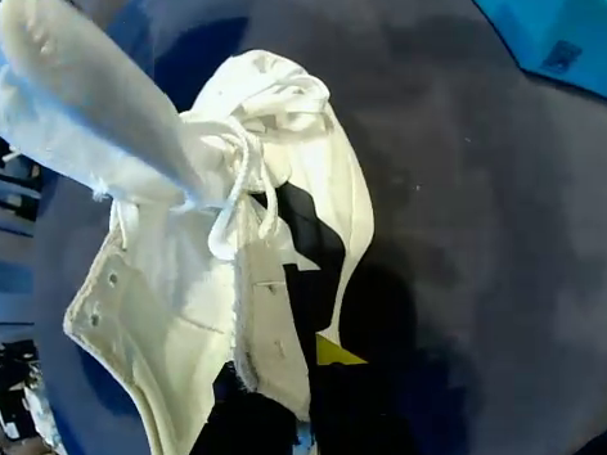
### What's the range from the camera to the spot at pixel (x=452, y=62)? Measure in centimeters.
18.7 centimeters from the camera.

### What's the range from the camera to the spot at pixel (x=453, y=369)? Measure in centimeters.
14.2 centimeters from the camera.

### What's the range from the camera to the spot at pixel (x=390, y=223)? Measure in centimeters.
17.1 centimeters from the camera.

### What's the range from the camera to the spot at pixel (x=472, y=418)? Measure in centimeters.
12.9 centimeters from the camera.

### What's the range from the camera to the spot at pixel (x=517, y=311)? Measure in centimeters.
14.0 centimeters from the camera.

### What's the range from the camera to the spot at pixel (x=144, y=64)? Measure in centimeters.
26.4 centimeters from the camera.

